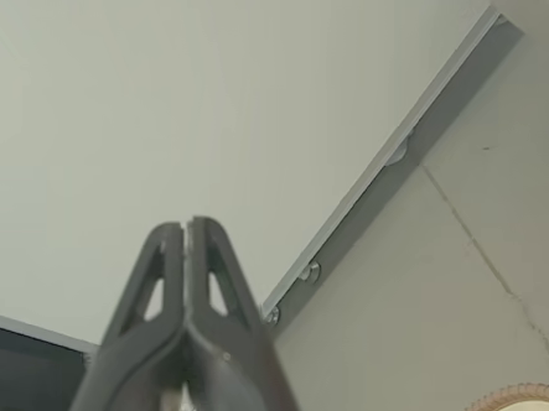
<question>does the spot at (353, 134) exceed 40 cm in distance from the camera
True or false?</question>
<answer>true</answer>
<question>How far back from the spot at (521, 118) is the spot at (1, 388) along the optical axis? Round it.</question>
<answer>around 82 cm</answer>
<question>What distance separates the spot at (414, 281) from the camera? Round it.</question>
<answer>around 85 cm</answer>
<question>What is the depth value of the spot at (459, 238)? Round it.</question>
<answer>around 81 cm</answer>
